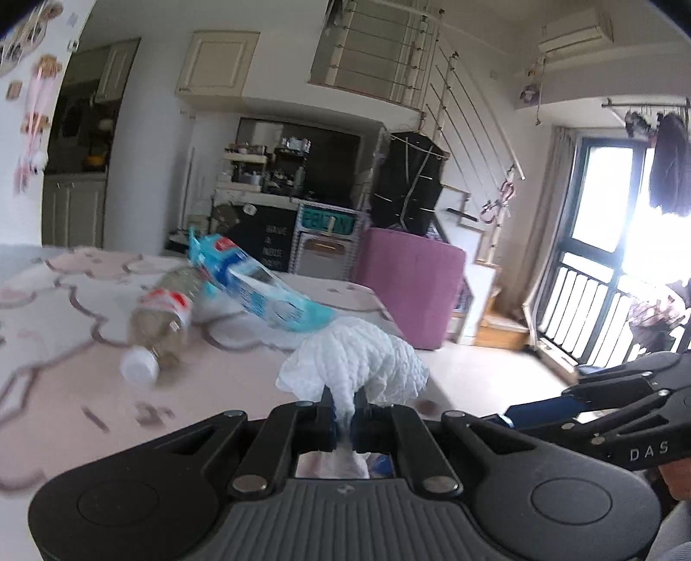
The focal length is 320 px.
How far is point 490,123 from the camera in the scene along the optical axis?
1.86 m

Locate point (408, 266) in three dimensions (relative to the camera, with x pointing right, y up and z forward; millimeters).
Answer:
(403, 302, 2000)

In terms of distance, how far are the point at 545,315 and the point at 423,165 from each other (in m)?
1.86

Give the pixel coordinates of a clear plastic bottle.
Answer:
[162, 319]

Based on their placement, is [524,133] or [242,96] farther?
[524,133]

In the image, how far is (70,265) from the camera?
1.538ft

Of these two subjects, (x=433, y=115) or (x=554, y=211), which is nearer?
(x=433, y=115)

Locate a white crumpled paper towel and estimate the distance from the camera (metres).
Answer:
(358, 358), 0.138 metres

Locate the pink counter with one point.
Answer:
[64,345]

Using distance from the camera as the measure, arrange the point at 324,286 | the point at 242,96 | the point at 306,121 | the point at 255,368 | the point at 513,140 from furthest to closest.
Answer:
the point at 513,140
the point at 306,121
the point at 242,96
the point at 324,286
the point at 255,368

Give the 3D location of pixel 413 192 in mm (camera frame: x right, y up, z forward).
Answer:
(446, 793, 1950)

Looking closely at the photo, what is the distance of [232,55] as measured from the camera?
1449mm

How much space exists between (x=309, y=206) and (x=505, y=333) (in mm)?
1903

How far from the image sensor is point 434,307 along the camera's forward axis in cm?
212.0

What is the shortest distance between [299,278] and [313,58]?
1775 mm

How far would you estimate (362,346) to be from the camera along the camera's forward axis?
14.1cm

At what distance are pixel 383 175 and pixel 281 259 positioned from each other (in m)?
0.87

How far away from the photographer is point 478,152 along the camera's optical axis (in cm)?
194.3

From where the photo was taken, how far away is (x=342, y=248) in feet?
6.85

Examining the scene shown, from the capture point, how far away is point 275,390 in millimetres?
308
